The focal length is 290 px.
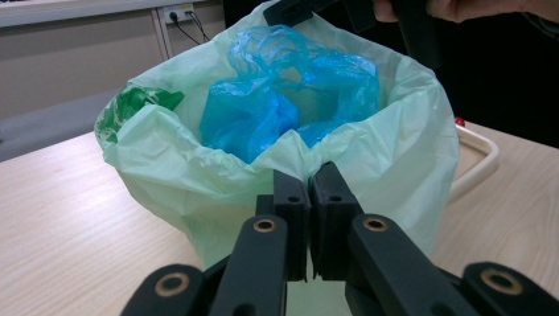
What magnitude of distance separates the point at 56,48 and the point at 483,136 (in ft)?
5.319

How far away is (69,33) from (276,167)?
1607mm

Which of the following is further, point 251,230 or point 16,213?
point 16,213

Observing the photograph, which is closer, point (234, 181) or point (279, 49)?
point (234, 181)

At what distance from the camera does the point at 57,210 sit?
1.043 ft

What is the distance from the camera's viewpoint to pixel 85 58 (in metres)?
1.356

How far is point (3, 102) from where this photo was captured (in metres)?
1.254

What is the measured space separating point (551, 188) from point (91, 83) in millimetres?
1711

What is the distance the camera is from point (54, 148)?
1.408ft

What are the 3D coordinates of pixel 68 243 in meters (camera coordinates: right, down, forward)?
(-0.209, 0.085, 0.280)

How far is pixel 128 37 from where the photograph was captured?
142.2cm

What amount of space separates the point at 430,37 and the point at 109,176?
1.275ft

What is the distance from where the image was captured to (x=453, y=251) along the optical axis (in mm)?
259

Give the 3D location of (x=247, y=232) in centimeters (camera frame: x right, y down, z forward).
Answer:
(-0.8, 1.8, 6.8)

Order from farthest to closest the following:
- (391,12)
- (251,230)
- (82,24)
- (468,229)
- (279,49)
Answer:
(82,24) > (468,229) > (391,12) > (279,49) > (251,230)

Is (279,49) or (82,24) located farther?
(82,24)

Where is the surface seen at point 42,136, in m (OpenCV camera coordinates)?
(-1.412, -0.126, 1.694)

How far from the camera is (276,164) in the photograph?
0.339ft

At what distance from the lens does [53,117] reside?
1.641 metres

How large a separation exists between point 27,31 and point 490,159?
1.651m

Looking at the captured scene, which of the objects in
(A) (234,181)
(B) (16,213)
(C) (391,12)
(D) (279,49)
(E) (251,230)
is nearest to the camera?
(E) (251,230)

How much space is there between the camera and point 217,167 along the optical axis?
119 millimetres

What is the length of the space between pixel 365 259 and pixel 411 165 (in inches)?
3.79
